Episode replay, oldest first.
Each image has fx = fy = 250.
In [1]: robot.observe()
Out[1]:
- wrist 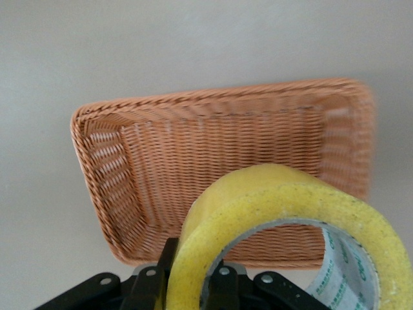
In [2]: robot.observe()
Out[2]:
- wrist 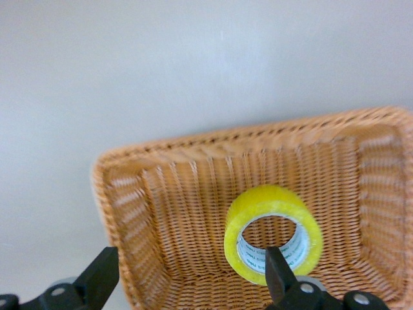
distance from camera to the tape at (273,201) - 267 millimetres.
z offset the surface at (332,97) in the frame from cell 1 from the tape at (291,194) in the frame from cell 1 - 163 millimetres.
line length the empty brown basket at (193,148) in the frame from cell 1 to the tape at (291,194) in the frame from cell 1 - 255 millimetres.
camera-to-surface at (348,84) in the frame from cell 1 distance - 246 millimetres.
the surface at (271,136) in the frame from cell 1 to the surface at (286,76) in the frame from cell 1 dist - 77 millimetres.
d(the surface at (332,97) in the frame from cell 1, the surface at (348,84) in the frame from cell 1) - 23 millimetres.
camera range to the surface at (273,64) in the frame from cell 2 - 288 millimetres.
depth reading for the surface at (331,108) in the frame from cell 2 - 295 millimetres.
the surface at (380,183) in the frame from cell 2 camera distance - 287 millimetres.
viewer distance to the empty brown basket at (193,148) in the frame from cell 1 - 352 millimetres.
